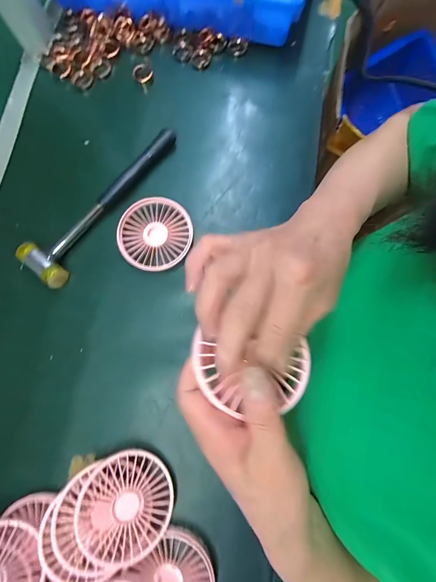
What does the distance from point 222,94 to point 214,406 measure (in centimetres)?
40.7

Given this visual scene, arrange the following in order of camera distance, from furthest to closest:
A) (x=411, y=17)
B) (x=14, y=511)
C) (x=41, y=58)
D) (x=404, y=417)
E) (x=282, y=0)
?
(x=411, y=17)
(x=41, y=58)
(x=282, y=0)
(x=14, y=511)
(x=404, y=417)

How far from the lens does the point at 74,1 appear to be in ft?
1.285

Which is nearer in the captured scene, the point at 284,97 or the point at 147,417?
the point at 147,417

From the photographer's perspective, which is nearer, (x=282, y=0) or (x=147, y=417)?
(x=147, y=417)

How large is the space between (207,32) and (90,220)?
1.040 feet

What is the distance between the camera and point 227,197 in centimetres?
35.3

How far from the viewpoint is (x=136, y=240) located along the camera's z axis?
33.4 centimetres

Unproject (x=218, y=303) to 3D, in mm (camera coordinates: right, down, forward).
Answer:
(0, 8, 174)

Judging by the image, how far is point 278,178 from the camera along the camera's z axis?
14.02 inches

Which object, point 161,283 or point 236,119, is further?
point 236,119

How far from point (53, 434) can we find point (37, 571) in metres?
0.113

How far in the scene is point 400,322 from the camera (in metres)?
0.187

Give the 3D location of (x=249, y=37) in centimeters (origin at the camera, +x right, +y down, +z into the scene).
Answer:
(4.4, -35.6, 38.5)

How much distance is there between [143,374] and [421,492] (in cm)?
26.1

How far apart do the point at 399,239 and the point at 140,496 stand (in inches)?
12.25

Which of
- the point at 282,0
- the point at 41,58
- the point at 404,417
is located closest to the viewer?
the point at 404,417

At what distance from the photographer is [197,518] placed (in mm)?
296

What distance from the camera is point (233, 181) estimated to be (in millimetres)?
356

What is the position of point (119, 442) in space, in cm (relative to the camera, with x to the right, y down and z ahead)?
(-10.6, 16.3, 29.5)

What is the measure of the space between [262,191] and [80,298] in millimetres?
262

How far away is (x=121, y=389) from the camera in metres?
0.313

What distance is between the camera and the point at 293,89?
1.247 feet
